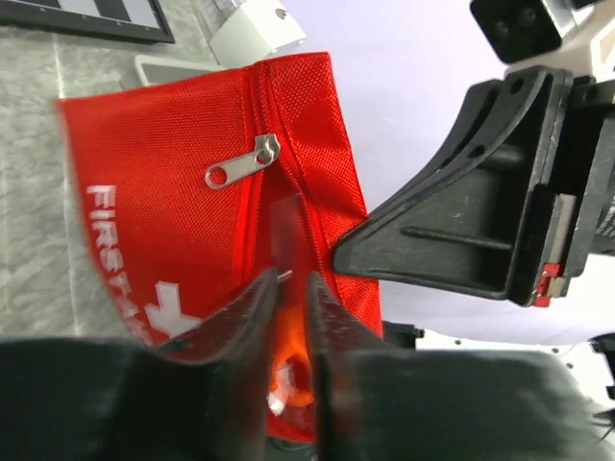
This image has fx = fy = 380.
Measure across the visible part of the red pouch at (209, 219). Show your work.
True size ~ 11.4 cm
Edge pixels: (91, 243), (359, 190)
Size in pixels = sqrt((359 - 91)**2 + (243 - 190)**2) = 273 px
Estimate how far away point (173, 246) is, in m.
0.145
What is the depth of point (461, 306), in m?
0.691
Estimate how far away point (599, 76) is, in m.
0.160
